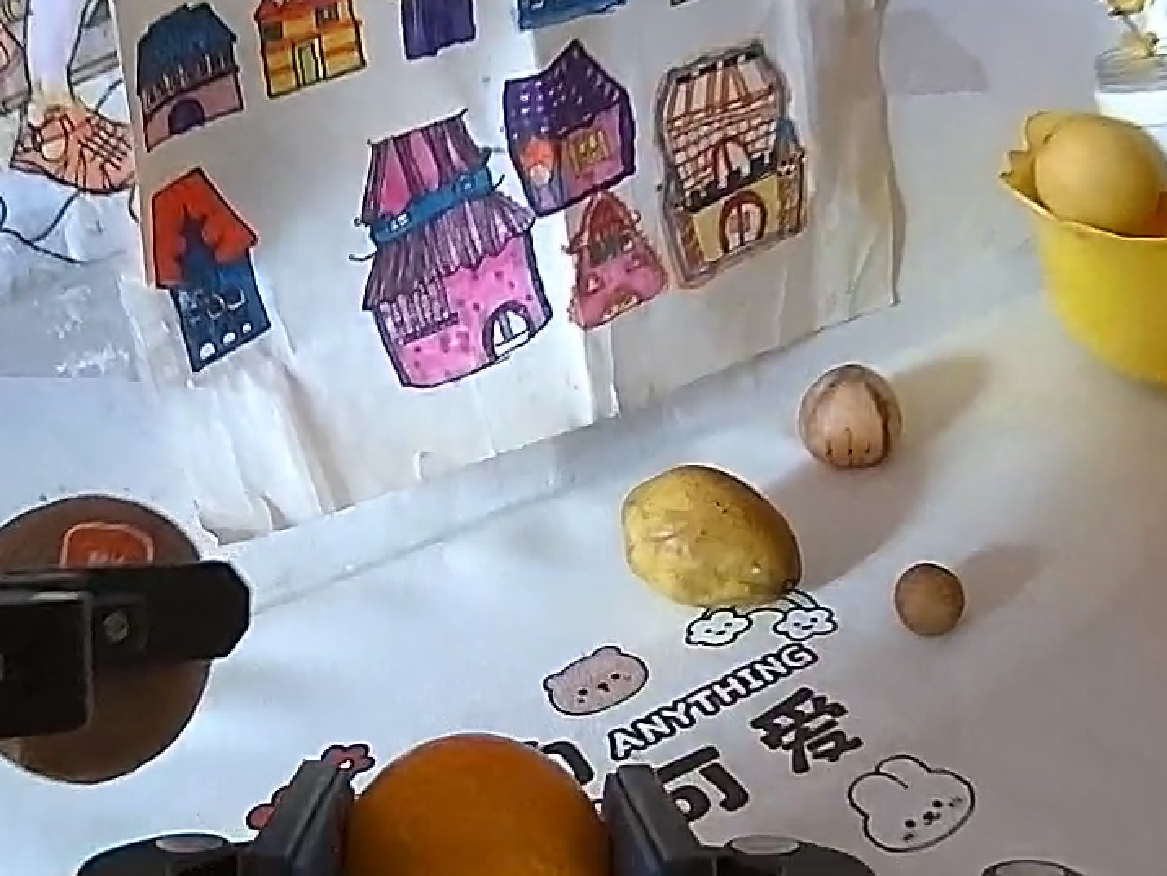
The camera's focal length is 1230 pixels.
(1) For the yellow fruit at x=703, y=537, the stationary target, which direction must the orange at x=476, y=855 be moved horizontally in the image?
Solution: Right
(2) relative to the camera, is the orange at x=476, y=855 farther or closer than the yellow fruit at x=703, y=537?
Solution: Closer
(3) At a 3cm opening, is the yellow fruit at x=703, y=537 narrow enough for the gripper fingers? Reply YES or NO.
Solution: NO
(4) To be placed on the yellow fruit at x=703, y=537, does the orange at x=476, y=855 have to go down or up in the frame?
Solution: Up
